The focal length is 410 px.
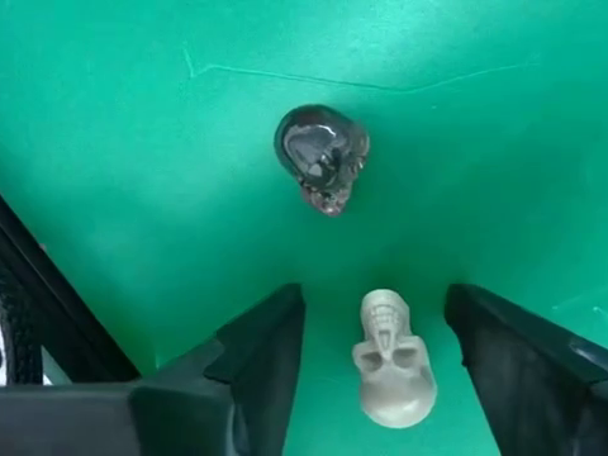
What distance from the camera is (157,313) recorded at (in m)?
0.12

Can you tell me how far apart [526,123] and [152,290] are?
0.11 m

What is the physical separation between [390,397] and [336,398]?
0.102 ft

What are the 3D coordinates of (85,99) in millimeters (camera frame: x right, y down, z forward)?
(-56, -33, 111)

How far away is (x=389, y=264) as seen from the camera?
10.9cm

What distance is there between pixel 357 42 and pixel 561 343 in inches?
3.01

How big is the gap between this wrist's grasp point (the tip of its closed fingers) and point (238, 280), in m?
0.04

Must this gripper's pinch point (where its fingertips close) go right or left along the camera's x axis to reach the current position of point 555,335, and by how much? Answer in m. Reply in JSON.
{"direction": "right", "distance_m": 0.025}

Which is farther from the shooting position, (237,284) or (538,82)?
(237,284)

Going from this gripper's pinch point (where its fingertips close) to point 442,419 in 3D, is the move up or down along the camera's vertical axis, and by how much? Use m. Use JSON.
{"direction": "down", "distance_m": 0.038}

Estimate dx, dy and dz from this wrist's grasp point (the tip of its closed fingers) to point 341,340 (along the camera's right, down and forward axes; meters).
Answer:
(-0.009, 0.012, 0.010)

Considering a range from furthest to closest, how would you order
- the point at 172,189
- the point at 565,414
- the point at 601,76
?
the point at 172,189
the point at 601,76
the point at 565,414

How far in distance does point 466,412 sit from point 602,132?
86 millimetres

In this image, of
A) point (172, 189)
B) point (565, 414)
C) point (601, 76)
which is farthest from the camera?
point (172, 189)

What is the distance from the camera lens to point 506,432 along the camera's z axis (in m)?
0.08

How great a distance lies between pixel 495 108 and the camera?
0.307ft

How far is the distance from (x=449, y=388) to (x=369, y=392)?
32 millimetres

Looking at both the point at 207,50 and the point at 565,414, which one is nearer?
the point at 565,414

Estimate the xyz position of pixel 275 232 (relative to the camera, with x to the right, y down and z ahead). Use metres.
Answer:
(-0.007, 0.001, 0.112)

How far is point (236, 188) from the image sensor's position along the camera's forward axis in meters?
0.11

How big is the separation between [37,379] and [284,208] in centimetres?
7.3

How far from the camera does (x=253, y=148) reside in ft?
0.35

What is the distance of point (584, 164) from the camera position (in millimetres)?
94

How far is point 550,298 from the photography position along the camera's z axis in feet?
0.34

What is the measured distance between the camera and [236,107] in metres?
0.10

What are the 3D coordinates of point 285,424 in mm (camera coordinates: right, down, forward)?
(-4, 42, 87)

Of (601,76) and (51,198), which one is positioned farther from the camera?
(51,198)
